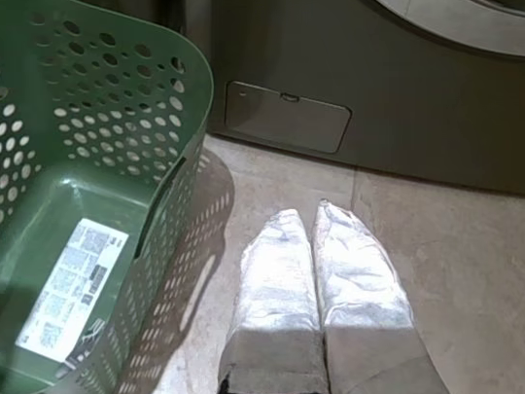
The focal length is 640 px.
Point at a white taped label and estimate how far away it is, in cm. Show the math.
Position in the image: (53, 327)
Endpoints: (40, 354), (104, 226)
Apparent span = √((104 - 40)² + (354 - 226)²) = 143 px
Physical span ≈ 19.1 cm
Distance = focal length × physical span / apparent span = 640 × 19.1 / 143 = 85.5 cm
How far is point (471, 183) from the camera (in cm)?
91.7
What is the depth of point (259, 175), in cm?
93.0
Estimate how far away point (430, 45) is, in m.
0.681
